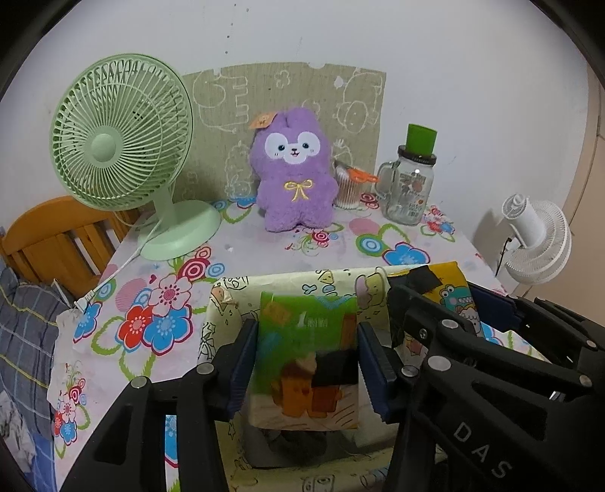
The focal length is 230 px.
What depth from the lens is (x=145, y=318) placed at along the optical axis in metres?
0.252

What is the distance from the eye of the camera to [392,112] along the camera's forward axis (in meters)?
0.383

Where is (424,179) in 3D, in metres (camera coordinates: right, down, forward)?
(0.207, -0.147, 0.345)

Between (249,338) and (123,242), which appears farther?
(123,242)

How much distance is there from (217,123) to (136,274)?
1.017 ft

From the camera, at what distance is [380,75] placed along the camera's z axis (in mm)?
325

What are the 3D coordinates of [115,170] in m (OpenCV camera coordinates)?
(-0.221, -0.110, 0.187)

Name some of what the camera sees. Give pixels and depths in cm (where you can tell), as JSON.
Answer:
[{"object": "green tissue pack", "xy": [308, 359], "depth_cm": 9.9}, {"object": "purple plush toy", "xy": [295, 170], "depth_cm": 34.1}, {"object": "glass mug jar", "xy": [410, 186]}, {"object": "green desk fan", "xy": [121, 132]}]

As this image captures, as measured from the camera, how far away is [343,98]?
0.359 meters

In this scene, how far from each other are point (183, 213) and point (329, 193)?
0.273 meters

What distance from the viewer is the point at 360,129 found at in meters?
0.407

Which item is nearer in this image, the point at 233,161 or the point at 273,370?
the point at 273,370

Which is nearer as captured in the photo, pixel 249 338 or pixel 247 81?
pixel 249 338

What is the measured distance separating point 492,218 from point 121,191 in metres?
0.967

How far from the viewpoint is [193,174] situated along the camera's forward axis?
42.5 centimetres

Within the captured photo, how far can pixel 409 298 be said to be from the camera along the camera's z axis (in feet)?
0.343

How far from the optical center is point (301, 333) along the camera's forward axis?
10.7 cm

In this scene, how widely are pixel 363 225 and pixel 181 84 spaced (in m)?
0.359
